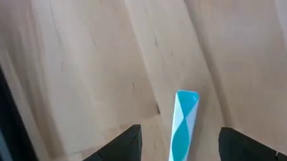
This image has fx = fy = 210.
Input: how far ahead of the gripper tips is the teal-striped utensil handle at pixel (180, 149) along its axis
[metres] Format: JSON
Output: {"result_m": 0.015}
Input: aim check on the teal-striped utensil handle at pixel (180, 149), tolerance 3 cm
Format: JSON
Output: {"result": true}
